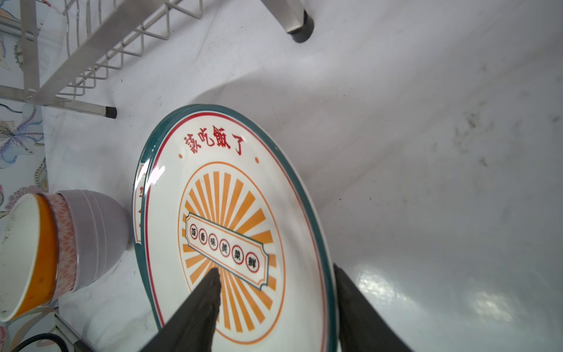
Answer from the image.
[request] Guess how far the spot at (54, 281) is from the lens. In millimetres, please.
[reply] Roughly 197 millimetres.
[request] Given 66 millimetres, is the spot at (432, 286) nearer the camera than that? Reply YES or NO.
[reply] NO.
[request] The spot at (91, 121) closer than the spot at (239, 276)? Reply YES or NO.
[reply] NO.
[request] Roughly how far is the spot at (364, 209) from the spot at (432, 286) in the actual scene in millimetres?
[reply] 47 millimetres
